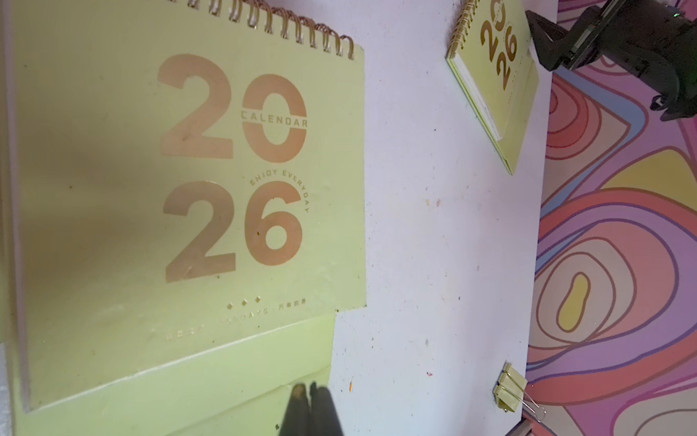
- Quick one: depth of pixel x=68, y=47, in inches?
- Roughly 3.6 inches.
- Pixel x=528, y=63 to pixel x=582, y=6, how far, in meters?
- About 0.239 meters.
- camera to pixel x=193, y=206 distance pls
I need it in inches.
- That's 4.9 inches.
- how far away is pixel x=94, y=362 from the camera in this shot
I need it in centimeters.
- I'd estimate 10.4 centimeters.
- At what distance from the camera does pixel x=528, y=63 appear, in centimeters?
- Depth: 48.6 centimeters.
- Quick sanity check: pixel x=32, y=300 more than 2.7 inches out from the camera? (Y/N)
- Y
